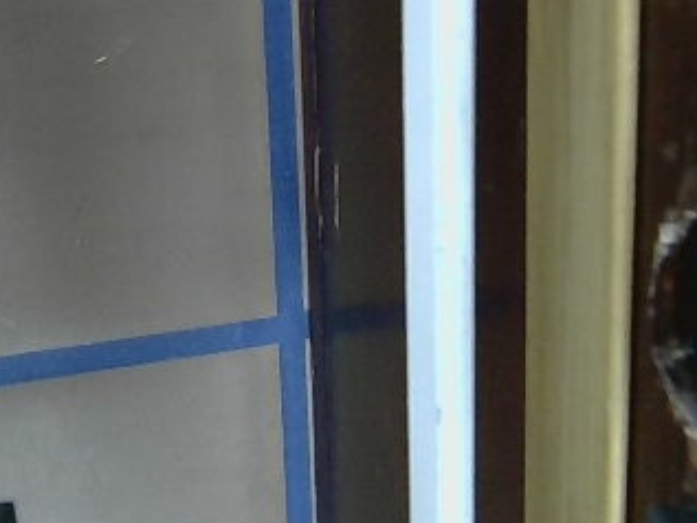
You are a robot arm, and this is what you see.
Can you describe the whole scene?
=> On the left is a scuffed grey surface with blue lines that look like tape, meeting near its right edge. To the right of it are upright bands: a dark glossy one with a faint reflection of a blue line, a bright white strip, a dark reddish-brown strip and a yellowish one. At the far right is more dark brown, with a shiny, dark curved shape partly in view.
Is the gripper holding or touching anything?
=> No gripper can be clearly made out in the photo, so nothing can be seen being held.
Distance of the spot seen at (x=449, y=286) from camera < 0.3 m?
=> yes
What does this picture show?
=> It shows a close, slightly blurry view of a grey surface marked with blue lines beside dark, white and yellowish upright strips.
